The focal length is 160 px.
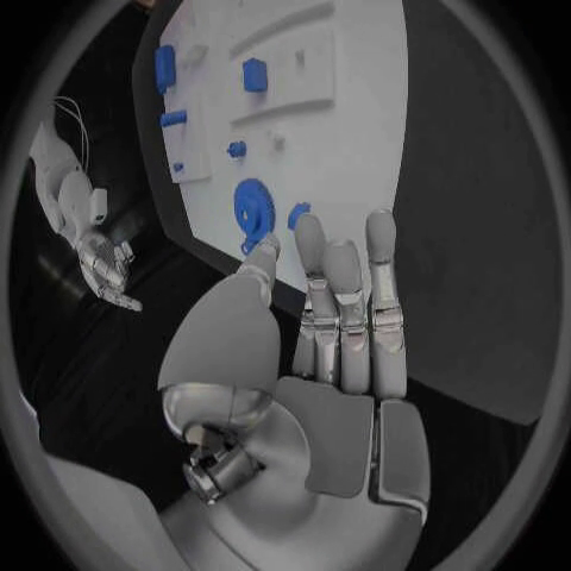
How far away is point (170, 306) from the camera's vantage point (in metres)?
0.805

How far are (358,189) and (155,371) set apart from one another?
837mm

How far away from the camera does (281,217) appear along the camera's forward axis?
0.564 feet

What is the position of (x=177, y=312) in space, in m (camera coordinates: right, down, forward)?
(-0.615, 0.119, 0.766)

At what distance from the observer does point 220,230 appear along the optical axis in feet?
0.849

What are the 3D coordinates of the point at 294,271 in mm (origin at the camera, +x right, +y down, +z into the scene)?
(7, -14, 200)

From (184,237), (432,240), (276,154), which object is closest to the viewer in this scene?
(432,240)

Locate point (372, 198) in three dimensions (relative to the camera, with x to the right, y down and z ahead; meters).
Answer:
(0.067, -0.056, 0.111)

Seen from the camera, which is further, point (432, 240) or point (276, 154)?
point (276, 154)

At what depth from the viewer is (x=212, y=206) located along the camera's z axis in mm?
239

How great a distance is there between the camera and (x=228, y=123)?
141 millimetres

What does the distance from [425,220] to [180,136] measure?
0.327 metres

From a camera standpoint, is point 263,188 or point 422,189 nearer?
point 422,189

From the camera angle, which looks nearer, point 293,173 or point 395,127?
point 395,127

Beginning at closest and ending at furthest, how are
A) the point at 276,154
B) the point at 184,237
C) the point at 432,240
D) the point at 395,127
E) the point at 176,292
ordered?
1. the point at 395,127
2. the point at 432,240
3. the point at 276,154
4. the point at 184,237
5. the point at 176,292

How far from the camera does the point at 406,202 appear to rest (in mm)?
101

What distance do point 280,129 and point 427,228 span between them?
0.145 meters

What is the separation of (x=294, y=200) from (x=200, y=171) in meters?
0.159

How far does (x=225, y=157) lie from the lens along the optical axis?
0.171 meters

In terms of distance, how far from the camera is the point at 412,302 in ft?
0.445

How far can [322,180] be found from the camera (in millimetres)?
127

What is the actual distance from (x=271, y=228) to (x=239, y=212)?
4.4cm

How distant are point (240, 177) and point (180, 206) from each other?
0.268 meters
